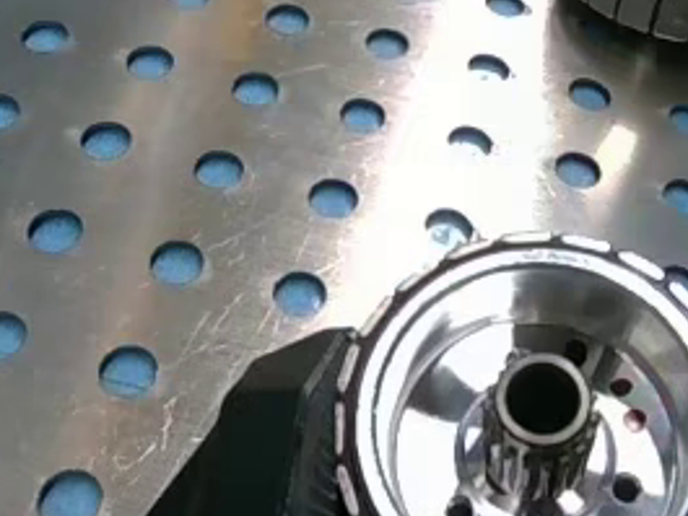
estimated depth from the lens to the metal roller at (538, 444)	0.088 m
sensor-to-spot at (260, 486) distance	0.083 m
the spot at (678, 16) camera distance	0.151 m
